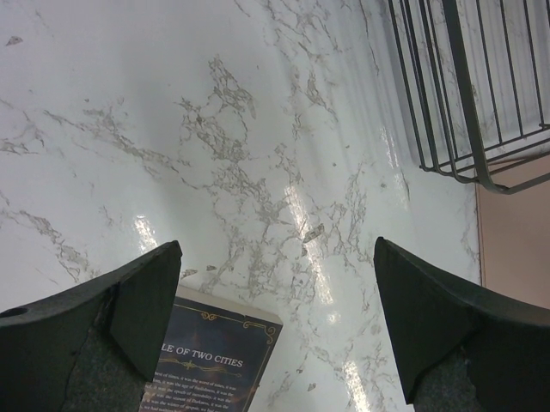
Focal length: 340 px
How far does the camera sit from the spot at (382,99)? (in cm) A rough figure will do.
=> 34
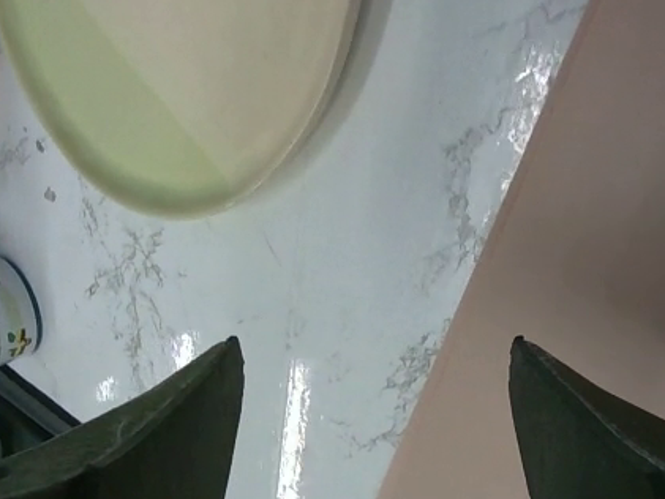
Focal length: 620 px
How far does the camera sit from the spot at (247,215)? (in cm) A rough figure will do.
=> 25
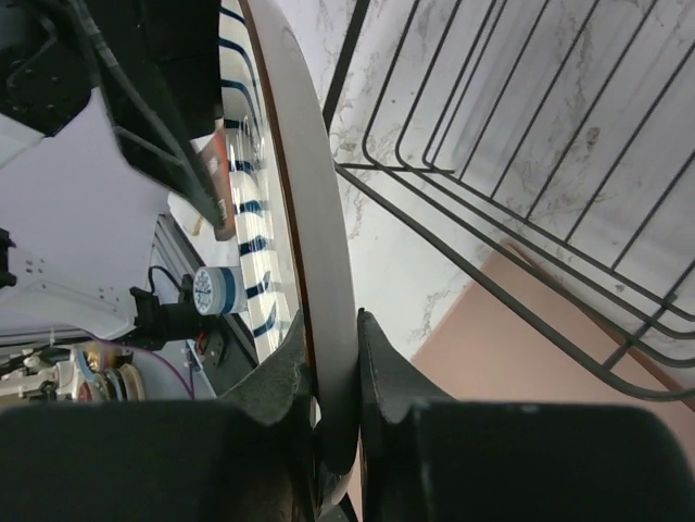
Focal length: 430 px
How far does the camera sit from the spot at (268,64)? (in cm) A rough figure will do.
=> 10
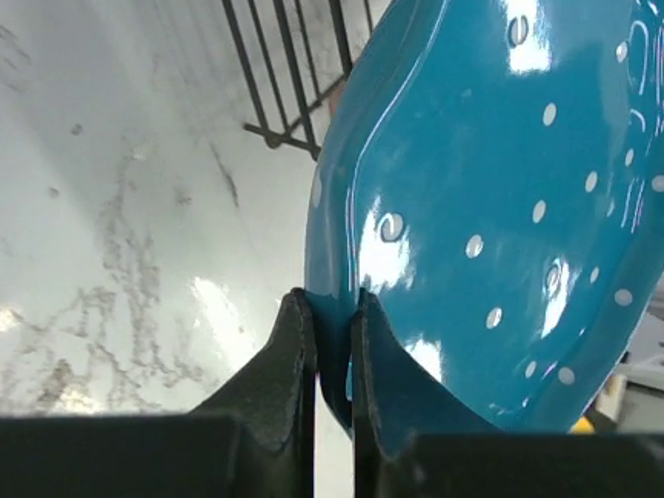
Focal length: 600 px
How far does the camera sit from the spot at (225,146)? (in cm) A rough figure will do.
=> 27
